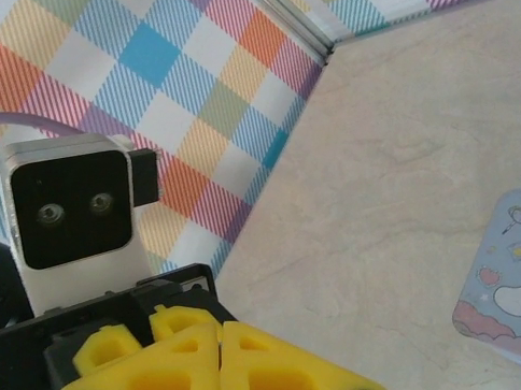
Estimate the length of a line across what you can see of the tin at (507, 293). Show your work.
True size ≈ 13.1 cm
Edges: (507, 192), (507, 356)
Size in the image = 356 − 192 = 164 px
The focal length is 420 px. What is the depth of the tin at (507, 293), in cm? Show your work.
Depth = focal length × true size / size in the image = 420 × 13.1 / 164 = 33.5 cm
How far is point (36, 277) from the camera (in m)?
0.158
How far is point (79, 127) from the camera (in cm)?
71.2
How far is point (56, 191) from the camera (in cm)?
14.7
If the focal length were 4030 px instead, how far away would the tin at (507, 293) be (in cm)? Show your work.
Depth = focal length × true size / size in the image = 4030 × 13.1 / 164 = 321.9 cm
